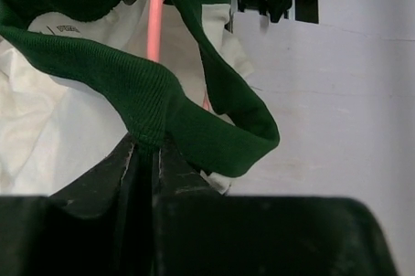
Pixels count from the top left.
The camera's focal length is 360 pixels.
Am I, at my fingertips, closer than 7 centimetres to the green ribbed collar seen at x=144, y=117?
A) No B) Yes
B
